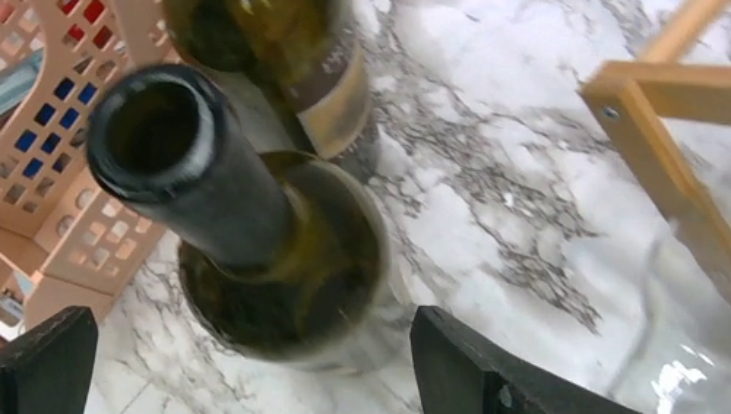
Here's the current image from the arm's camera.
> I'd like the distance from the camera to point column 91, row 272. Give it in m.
0.371 m.
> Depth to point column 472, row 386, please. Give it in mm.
106 mm.
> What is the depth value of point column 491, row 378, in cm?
9.9 cm.
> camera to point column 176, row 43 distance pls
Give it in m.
0.247 m.
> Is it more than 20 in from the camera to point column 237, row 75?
No.
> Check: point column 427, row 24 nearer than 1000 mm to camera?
Yes.
